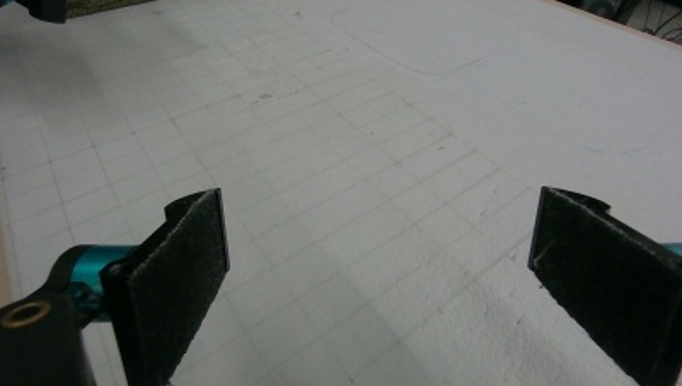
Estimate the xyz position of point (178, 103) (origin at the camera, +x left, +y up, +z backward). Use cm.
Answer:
(11.3, 6.2, -25.5)

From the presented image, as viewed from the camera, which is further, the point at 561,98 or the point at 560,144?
the point at 561,98

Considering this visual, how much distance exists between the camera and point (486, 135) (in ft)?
0.79

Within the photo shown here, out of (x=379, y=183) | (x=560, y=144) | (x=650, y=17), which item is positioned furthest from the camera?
(x=650, y=17)

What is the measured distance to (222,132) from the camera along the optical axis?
0.24 metres

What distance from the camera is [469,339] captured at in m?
0.15

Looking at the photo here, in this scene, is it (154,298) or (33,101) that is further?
(33,101)

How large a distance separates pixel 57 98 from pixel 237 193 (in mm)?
168

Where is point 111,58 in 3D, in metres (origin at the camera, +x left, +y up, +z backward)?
(0.184, 0.108, -0.295)

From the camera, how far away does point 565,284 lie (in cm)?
8.7

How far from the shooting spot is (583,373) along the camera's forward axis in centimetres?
14.3

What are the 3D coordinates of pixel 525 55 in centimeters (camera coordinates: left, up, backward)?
(-15.9, 11.8, -31.7)

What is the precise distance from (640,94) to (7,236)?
1.351 ft

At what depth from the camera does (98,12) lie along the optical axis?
0.35 meters

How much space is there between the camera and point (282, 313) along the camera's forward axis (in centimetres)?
15.6

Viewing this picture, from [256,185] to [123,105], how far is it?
0.416 feet

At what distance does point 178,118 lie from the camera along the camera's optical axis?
9.63 inches

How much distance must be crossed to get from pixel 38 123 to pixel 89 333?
0.554ft

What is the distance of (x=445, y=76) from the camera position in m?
0.29

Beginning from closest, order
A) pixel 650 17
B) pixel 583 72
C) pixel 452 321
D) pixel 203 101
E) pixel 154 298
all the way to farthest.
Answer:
1. pixel 154 298
2. pixel 452 321
3. pixel 203 101
4. pixel 583 72
5. pixel 650 17

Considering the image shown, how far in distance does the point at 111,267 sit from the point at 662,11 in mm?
2666

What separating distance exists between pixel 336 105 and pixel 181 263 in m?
0.20

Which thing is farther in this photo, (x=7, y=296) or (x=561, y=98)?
(x=561, y=98)
